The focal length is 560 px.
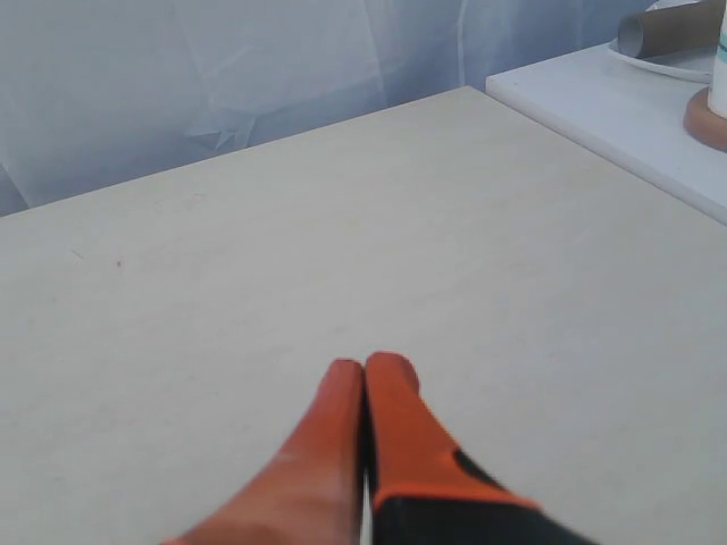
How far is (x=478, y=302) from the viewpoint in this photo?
0.395 metres

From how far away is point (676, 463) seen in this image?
282 mm

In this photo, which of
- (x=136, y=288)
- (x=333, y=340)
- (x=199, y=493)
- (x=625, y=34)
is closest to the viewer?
(x=199, y=493)

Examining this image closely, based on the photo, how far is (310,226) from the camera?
505mm

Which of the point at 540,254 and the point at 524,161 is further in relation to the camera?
the point at 524,161

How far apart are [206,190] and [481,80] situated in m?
0.405

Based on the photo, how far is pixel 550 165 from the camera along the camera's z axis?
529mm

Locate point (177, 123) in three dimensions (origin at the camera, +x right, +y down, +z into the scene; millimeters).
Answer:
(-219, -149, 670)

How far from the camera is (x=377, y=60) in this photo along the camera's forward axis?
0.704 metres

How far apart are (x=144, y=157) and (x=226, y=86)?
0.429ft

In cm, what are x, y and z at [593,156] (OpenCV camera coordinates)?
(21.8, -8.6, 52.9)

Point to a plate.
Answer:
(683, 64)

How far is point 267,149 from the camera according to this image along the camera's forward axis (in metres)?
0.649

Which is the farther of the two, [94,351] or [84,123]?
[84,123]

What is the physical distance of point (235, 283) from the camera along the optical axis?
1.493ft

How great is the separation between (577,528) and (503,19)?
63.5 centimetres

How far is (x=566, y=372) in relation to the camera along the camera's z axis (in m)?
0.336

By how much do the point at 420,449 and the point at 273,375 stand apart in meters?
0.302
